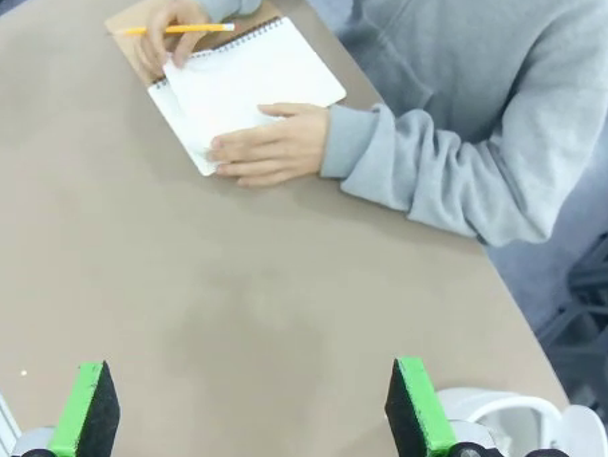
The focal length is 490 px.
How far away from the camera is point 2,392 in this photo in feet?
1.558

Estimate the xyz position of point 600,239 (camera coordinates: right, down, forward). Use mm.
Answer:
(1128, 27, 1617)

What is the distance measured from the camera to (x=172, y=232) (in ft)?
1.779

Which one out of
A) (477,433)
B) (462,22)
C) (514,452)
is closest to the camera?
(477,433)

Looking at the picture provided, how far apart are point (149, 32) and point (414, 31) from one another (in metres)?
0.324

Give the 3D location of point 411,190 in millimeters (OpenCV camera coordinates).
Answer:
(118, -42, 526)

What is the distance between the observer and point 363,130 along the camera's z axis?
0.513m

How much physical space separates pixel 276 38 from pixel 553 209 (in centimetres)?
40.7

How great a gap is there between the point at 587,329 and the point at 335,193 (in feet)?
3.970

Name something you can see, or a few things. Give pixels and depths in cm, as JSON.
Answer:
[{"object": "table", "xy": [241, 286], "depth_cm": 53.8}, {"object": "open notebook", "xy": [256, 71], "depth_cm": 59.7}, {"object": "yellow pencil", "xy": [186, 30], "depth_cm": 52.5}, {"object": "white bin", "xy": [506, 421], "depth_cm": 46.2}]

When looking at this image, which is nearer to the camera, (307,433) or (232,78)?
(307,433)

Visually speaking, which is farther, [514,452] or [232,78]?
[232,78]

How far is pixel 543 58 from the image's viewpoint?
0.462 m

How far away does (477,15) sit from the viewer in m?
0.491

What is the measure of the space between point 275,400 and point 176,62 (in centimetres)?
40.4

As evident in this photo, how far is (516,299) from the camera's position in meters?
1.522

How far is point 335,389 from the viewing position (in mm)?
523

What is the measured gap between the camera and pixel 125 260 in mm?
529
